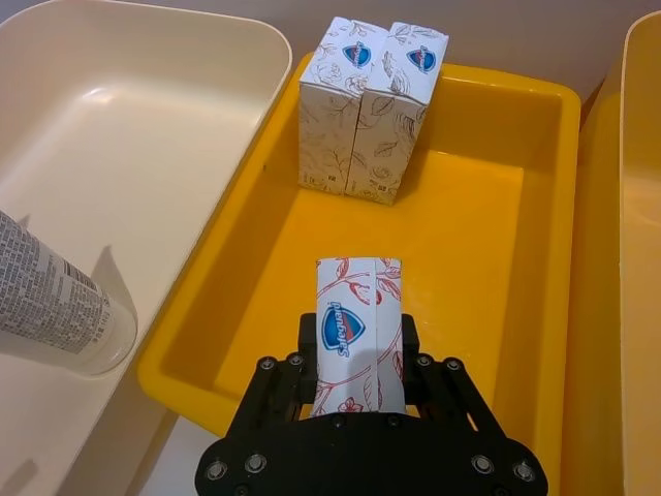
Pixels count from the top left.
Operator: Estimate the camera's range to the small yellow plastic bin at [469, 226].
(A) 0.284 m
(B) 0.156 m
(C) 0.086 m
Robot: (A)
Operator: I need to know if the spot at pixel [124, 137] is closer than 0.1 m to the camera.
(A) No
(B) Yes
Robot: (A)
